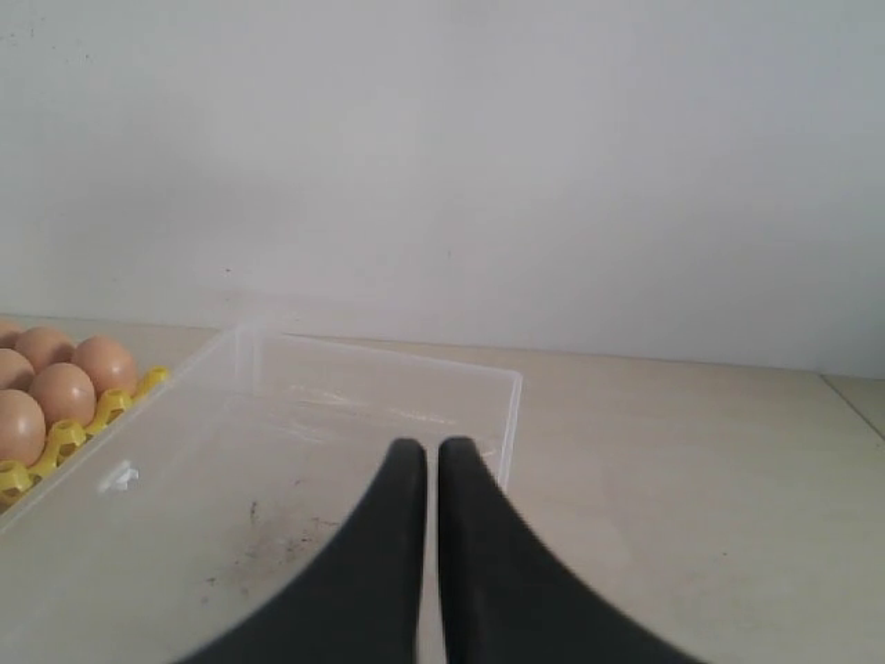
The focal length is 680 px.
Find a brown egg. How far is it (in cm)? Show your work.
Position in the image: (22, 425)
Opposite edges: (23, 392), (23, 462)
Apparent size = 462 − 392 = 70 px
Actual size ≈ 4.6 cm
Distance = focal length × actual size ÷ apparent size = 680 × 4.6 ÷ 70 = 44.7 cm
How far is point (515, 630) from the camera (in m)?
0.065
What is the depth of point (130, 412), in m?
0.445
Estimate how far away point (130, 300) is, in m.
0.723
